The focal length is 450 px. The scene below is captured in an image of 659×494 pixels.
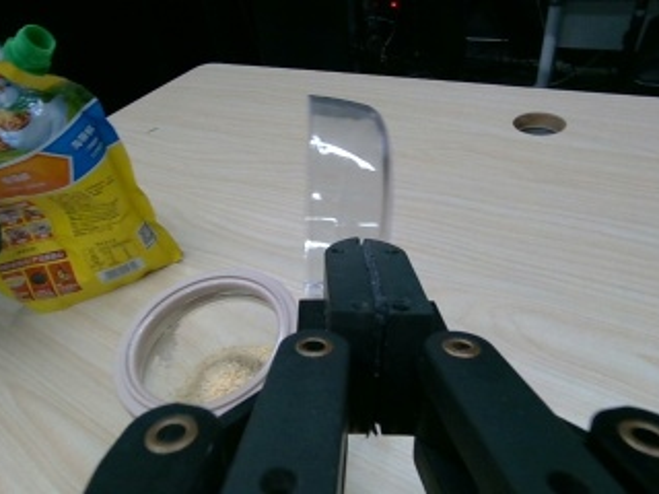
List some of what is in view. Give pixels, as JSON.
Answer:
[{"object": "clear lid", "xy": [347, 173]}]

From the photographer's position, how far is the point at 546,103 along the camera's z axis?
19.12 inches

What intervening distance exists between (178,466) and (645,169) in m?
0.444

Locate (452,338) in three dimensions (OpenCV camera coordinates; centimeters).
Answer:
(2.1, 1.5, 7.6)

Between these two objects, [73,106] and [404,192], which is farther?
[404,192]

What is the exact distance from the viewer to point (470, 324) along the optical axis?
28.6 centimetres

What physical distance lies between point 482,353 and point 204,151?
484 mm

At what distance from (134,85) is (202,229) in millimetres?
1340

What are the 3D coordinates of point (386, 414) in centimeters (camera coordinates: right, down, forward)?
(1.1, 3.1, 8.3)

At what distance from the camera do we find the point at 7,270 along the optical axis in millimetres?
322

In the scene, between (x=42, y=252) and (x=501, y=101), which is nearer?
(x=42, y=252)

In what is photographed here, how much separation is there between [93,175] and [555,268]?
32.0 cm

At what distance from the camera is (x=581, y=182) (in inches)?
14.90

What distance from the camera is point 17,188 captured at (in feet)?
0.932

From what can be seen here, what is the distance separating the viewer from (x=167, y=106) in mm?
629

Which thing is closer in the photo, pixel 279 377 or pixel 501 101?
pixel 279 377

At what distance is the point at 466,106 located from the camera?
50.8 cm

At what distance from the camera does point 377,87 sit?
576 mm
